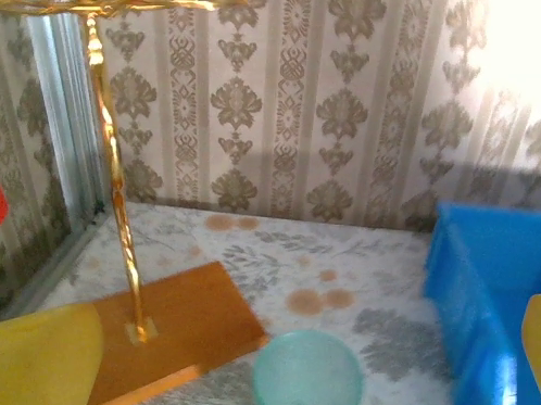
1. Report fingertip-to-teal cup range. Roughly is fine.
The fingertips are 25 centimeters from the teal cup.
